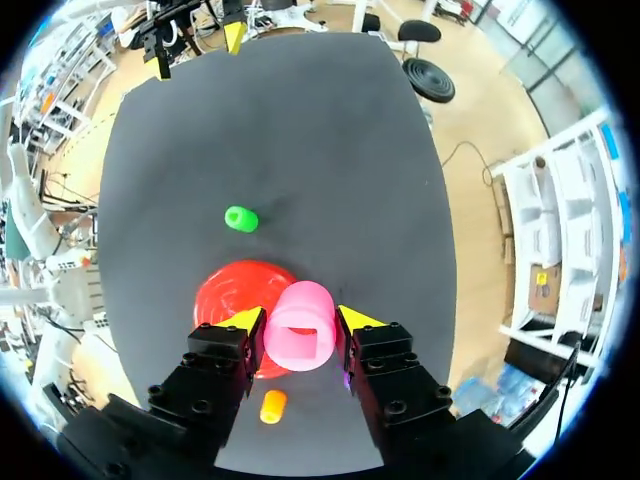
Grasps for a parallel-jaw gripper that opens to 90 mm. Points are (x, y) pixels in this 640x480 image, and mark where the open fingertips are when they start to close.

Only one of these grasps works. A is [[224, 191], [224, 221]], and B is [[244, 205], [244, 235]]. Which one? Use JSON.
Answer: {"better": "B", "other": "slips"}

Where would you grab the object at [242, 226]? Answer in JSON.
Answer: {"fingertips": [[238, 237], [252, 203]]}

